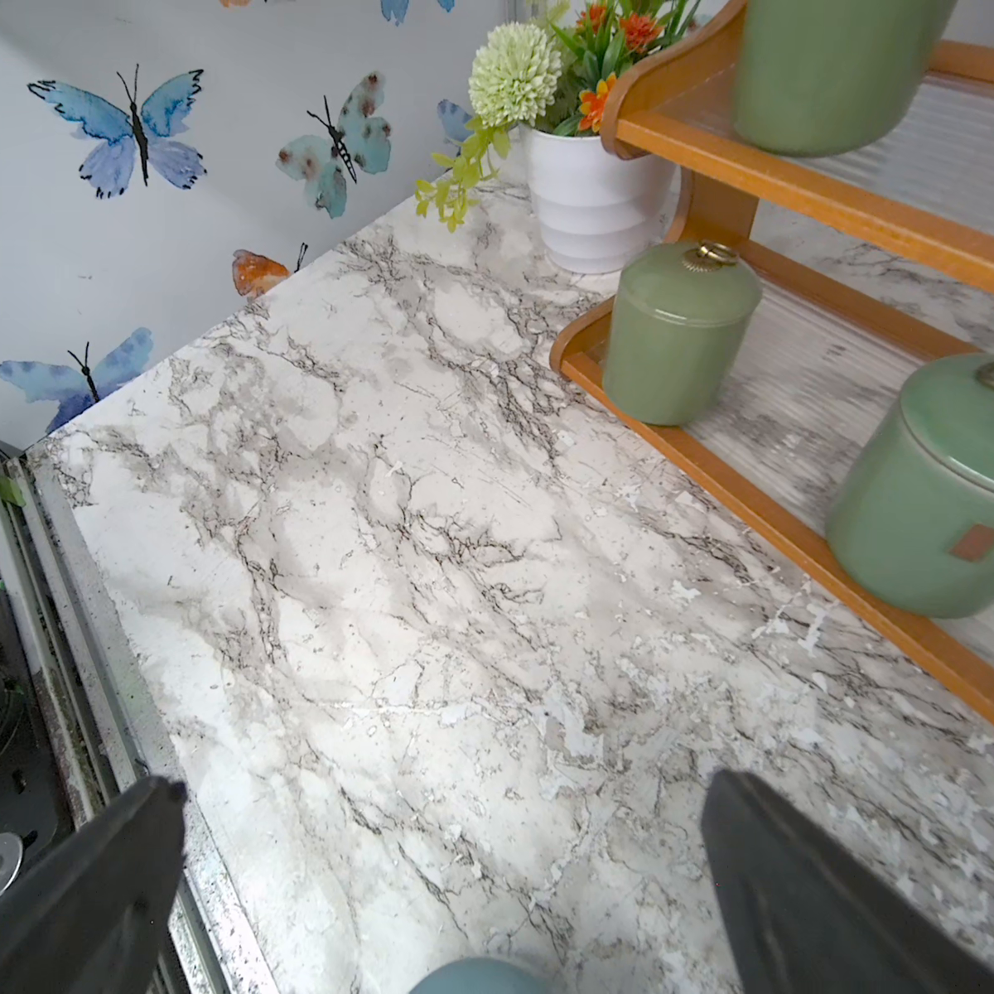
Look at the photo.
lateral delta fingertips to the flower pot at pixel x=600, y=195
right by 114 millimeters

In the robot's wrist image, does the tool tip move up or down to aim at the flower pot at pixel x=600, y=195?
up

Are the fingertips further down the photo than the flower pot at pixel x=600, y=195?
yes

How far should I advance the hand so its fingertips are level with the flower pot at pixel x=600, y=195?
386 millimeters

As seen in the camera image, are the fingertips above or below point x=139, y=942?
above

